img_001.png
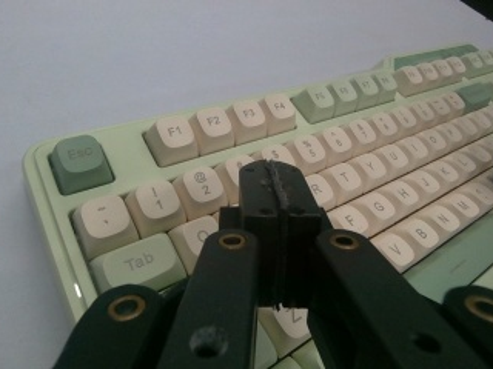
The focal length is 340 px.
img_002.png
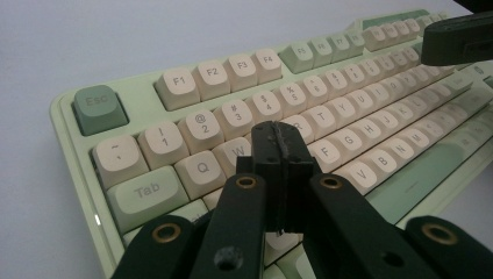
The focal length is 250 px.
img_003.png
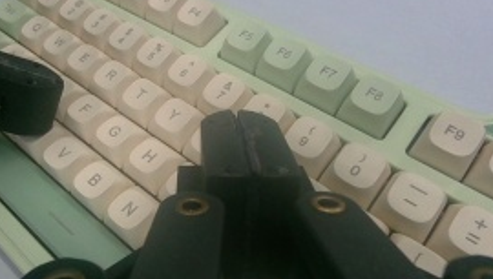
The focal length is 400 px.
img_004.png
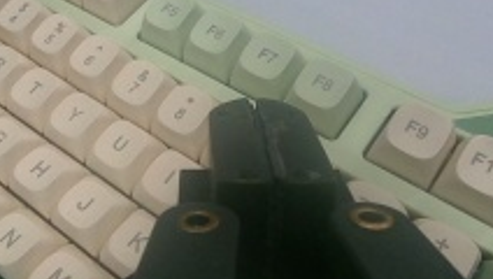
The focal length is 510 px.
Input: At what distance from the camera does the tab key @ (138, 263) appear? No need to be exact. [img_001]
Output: 11 cm
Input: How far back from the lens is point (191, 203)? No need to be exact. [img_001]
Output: 12 cm
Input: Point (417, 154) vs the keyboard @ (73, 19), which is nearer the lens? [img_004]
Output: point (417, 154)
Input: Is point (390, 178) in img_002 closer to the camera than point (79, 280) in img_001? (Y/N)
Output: N
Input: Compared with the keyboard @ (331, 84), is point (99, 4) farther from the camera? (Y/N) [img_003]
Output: Y
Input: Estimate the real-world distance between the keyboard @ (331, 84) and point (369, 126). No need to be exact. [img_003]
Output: 2 cm
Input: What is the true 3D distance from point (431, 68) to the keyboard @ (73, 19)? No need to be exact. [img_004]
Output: 13 cm
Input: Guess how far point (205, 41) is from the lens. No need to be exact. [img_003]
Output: 18 cm
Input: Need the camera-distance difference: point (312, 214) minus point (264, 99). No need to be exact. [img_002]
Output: -6 cm
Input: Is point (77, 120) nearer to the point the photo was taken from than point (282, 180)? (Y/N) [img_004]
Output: N
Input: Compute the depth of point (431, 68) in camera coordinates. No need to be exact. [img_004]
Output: 20 cm
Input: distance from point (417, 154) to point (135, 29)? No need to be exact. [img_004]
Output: 10 cm
